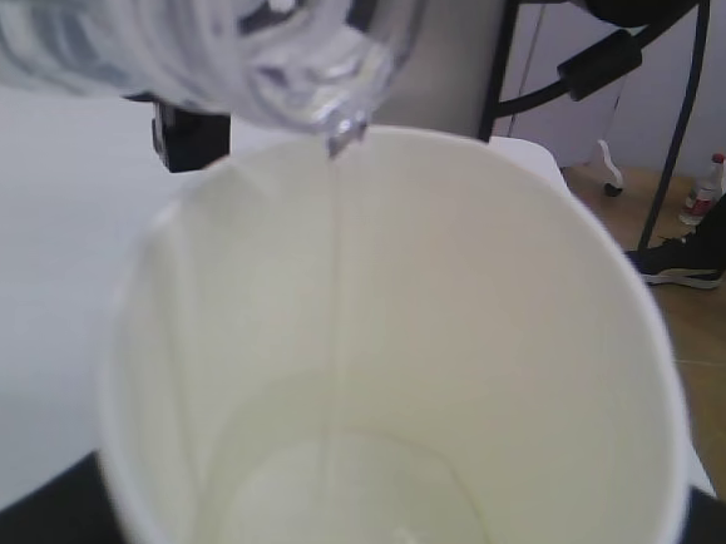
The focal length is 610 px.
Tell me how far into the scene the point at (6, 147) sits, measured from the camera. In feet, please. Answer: 1.5
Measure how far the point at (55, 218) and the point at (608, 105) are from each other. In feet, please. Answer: 7.1
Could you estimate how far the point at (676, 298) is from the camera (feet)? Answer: 5.9
